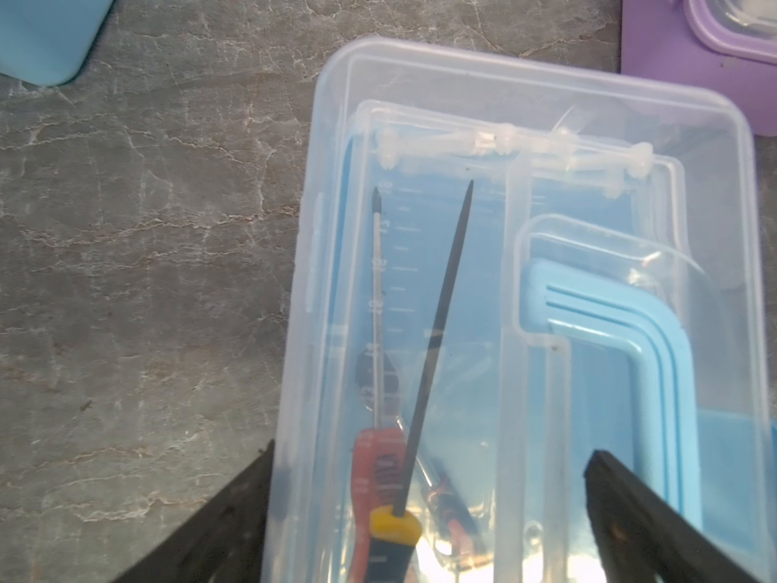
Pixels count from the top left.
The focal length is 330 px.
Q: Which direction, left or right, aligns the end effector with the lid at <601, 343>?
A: right
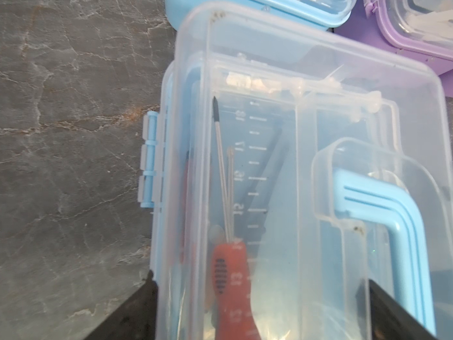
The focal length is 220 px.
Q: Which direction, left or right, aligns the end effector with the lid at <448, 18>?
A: right
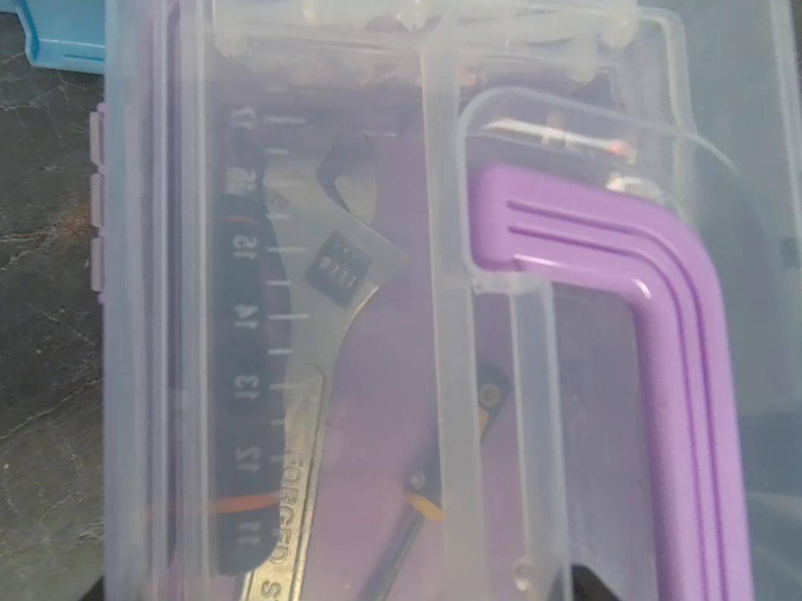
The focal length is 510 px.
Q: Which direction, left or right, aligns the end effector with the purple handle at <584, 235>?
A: right
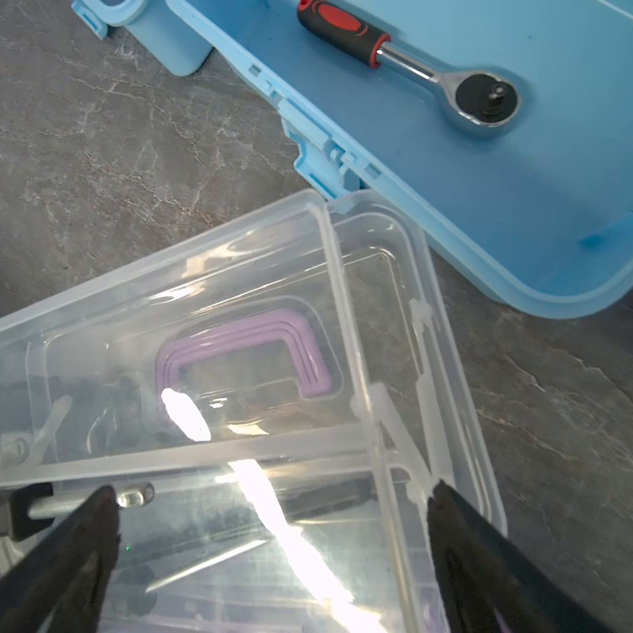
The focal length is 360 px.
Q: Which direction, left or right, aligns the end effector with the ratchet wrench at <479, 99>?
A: right
